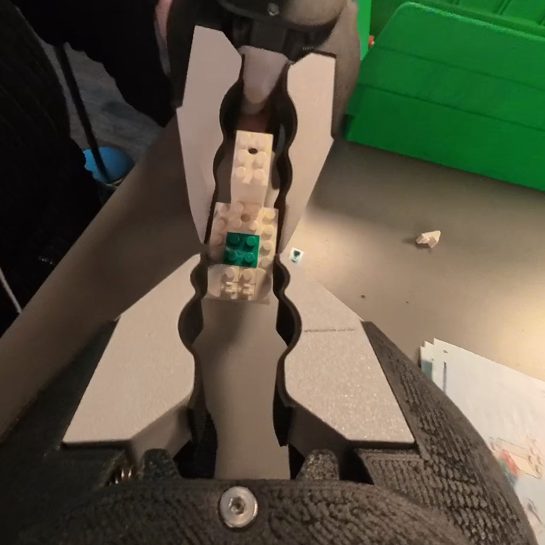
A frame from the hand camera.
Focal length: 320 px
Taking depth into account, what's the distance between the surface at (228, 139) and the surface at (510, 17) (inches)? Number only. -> 13.1
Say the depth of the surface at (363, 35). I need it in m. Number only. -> 0.291
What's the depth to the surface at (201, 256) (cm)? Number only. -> 13.5
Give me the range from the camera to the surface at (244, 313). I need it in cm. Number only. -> 19.3
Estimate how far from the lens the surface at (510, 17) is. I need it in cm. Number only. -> 36.8
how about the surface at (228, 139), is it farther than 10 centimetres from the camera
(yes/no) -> Yes.
